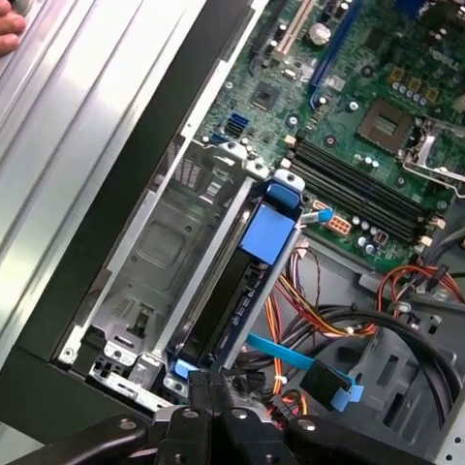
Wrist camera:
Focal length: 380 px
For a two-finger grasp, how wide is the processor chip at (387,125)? 4.2cm
